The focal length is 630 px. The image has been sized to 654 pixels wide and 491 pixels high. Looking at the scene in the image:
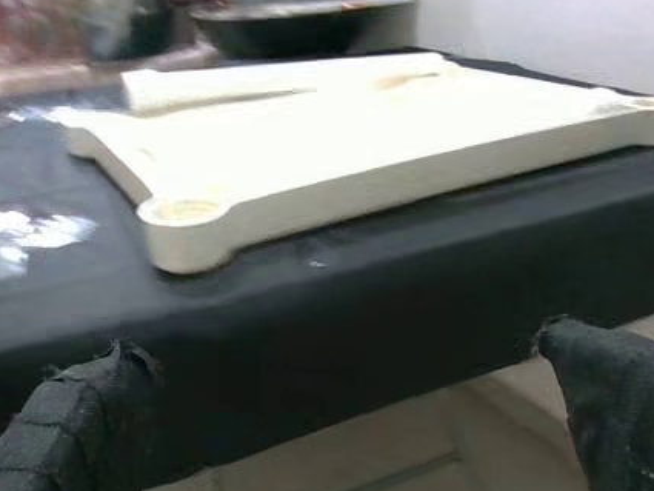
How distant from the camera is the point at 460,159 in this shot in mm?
524

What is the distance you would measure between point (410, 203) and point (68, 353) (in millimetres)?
281

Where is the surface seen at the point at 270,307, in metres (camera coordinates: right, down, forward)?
(-0.036, 0.039, 0.395)

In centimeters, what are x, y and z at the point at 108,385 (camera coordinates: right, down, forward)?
(-3.0, 1.9, 8.5)

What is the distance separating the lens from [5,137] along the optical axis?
77.7 cm

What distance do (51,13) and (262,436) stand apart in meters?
1.221

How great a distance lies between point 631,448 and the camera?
80mm

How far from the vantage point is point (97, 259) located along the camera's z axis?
1.456ft

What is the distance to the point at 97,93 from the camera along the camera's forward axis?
1024mm

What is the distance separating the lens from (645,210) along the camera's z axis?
500mm

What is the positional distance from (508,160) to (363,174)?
14.3 cm

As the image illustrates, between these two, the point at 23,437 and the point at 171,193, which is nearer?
the point at 23,437

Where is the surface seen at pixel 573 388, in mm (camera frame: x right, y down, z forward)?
(38, 22, 95)

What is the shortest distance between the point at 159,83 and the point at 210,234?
0.358 meters

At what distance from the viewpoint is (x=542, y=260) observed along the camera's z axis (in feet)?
1.525

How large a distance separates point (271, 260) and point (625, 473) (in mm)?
355

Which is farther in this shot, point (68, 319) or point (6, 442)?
point (68, 319)

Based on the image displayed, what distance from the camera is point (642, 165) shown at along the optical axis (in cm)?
56.8

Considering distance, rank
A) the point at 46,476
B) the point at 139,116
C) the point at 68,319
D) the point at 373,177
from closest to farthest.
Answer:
the point at 46,476 < the point at 68,319 < the point at 373,177 < the point at 139,116

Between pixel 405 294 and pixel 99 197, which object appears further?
pixel 99 197

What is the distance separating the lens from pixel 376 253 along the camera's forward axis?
1.412ft

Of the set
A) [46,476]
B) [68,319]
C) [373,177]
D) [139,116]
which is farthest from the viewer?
[139,116]

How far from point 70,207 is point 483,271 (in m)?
0.353
